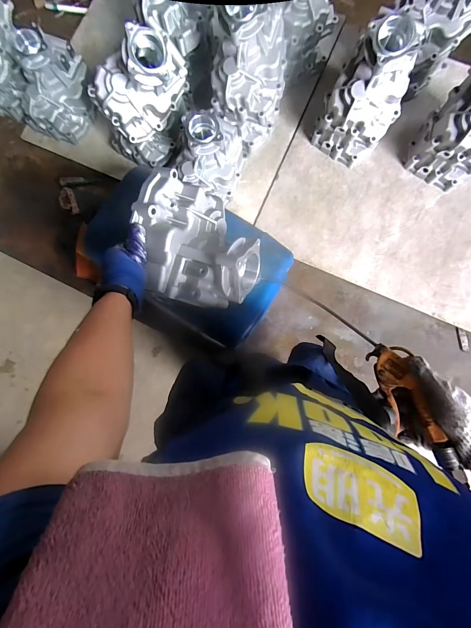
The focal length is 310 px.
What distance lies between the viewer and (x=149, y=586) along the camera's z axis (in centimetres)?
10.5

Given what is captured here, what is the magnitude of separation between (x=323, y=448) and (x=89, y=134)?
113.2cm

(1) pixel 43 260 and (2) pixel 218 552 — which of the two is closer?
(2) pixel 218 552

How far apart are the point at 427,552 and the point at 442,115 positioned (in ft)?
3.217

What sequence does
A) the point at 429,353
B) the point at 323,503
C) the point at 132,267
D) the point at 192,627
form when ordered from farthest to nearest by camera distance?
the point at 429,353 > the point at 132,267 > the point at 323,503 > the point at 192,627

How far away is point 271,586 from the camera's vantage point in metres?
0.108

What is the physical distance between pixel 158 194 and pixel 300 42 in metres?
0.671

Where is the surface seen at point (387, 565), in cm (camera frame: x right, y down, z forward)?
(7.3, 12.1, 14.7)

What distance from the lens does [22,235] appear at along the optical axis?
946 mm

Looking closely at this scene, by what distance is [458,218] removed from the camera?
908 millimetres

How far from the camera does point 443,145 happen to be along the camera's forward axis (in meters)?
0.778

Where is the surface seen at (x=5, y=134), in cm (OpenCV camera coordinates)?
(-74.2, -58.1, 99.1)

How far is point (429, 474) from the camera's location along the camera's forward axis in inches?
8.27

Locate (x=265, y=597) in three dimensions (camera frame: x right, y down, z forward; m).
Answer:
(0.010, 0.097, 0.105)

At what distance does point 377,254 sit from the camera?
917mm

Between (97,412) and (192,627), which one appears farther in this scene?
(97,412)

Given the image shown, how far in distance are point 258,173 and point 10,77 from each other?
2.558 feet

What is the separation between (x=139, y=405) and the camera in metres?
1.356

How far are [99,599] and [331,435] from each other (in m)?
0.156

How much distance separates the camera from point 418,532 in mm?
173

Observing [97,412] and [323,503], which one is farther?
[97,412]

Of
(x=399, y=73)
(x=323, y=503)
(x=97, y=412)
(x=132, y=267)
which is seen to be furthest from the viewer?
(x=399, y=73)

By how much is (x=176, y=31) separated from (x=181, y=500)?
1.043 metres
